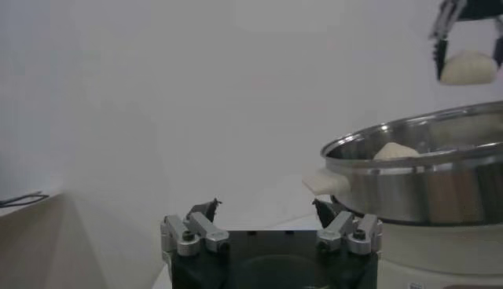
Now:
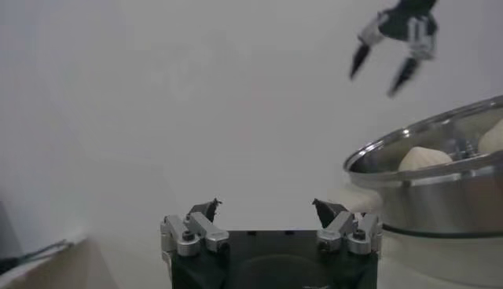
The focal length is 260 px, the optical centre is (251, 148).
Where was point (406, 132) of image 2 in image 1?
[384, 128]
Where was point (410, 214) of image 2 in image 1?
[374, 199]
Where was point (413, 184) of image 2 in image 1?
[381, 173]
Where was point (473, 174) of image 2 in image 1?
[434, 169]
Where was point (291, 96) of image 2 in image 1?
[283, 78]
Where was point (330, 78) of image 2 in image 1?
[324, 65]
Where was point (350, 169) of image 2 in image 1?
[327, 155]
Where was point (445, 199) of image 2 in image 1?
[406, 189]
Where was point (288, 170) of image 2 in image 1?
[270, 151]
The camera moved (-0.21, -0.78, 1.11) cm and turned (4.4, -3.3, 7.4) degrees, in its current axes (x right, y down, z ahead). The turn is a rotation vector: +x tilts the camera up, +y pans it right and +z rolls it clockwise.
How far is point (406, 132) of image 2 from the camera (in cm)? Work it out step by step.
In image 1: (384, 128)
Lens distortion: small
With the camera's turn undone = (384, 128) rotated by (-4.4, 3.3, -7.4) degrees = (400, 129)
Disparity in x = 400 - 406 = -6 px, too small to triangulate
Estimated depth ≈ 46.4 cm
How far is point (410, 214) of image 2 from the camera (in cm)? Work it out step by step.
In image 1: (374, 199)
Lens distortion: small
With the camera's turn undone = (374, 199) rotated by (-4.4, 3.3, -7.4) degrees = (402, 204)
Disparity in y = 204 - 214 = -10 px
Pixels from centre = 204 - 148 = 56 px
Depth = (focal length * move down - pixels from centre * move ahead) / disparity = (260 * (-0.78) - 56 * 1.11) / (-10) = (-202.8 - 62.16) / (-10) = -264.96 / (-10) = 26.5 cm
